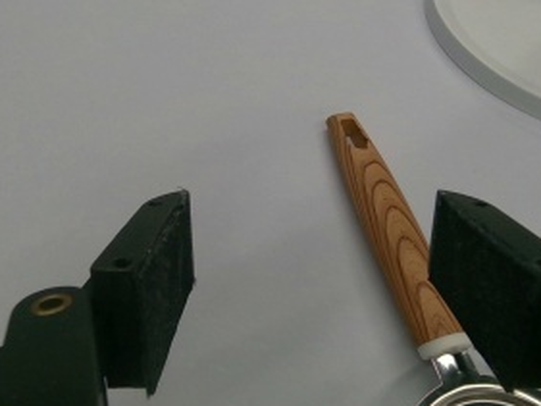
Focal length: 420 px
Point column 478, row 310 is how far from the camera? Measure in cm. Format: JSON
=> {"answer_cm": 8}
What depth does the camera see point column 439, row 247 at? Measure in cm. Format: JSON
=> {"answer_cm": 10}
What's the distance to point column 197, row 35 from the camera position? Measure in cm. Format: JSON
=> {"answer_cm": 26}
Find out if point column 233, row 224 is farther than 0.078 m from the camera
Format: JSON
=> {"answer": true}
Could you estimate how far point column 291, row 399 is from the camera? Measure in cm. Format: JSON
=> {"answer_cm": 15}
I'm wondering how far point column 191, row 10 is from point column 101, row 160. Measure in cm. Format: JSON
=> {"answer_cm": 13}
